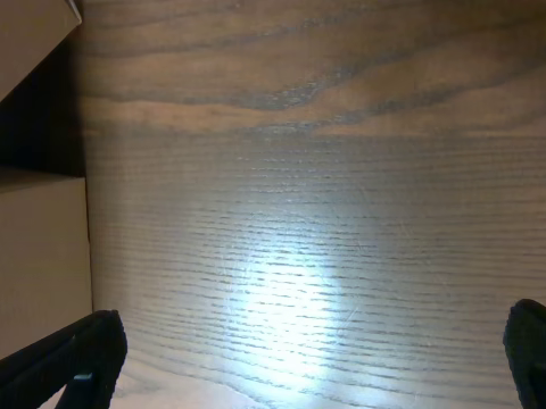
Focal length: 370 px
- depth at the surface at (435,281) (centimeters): 19
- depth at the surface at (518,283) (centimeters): 18
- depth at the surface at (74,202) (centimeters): 25
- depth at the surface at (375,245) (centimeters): 20
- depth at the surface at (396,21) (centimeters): 17
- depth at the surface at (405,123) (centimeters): 18
